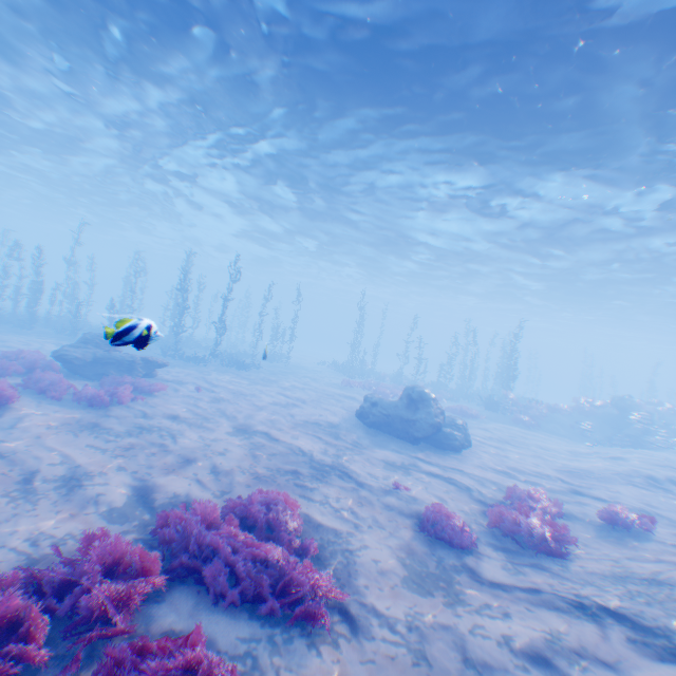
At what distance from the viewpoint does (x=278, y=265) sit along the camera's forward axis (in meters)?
53.8

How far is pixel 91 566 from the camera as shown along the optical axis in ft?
13.4

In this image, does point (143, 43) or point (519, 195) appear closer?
point (143, 43)

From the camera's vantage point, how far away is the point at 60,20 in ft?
38.8

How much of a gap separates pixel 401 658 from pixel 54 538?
5273 mm

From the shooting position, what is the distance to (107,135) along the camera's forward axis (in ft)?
65.7

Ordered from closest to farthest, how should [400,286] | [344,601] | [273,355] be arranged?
[344,601]
[273,355]
[400,286]

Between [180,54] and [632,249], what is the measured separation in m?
26.2

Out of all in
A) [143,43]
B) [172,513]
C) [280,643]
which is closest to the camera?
[280,643]

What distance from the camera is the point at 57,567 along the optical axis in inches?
167

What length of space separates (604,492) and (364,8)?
1650cm

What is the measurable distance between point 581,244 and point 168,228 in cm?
4327

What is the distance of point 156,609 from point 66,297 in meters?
30.2

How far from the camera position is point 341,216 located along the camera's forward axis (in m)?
25.6

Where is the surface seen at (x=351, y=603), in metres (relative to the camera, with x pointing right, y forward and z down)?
(0.20, 5.02, 3.95)

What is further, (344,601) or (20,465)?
(20,465)

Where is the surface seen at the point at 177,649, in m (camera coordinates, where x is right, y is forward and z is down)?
(-1.66, 3.52, 3.24)

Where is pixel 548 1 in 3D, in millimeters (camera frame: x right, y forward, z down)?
(5061, 8117, -8079)

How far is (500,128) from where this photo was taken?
12766 millimetres

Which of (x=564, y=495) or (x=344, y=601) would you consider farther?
(x=564, y=495)

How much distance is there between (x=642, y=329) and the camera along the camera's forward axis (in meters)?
45.7

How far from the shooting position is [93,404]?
36.9 feet

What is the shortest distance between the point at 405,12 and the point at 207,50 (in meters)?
7.05
